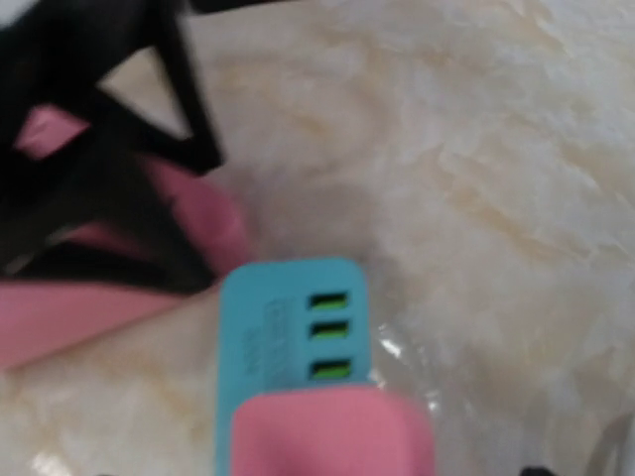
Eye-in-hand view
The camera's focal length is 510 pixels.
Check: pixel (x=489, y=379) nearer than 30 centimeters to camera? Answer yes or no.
yes

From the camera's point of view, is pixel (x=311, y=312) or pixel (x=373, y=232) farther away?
Probably pixel (x=373, y=232).

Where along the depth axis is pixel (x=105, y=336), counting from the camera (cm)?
I'd estimate 19.7 centimeters.

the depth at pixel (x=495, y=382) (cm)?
The camera is 17.3 centimeters from pixel (x=495, y=382).

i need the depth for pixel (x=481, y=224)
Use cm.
Roughly 20.1 centimeters from the viewpoint.

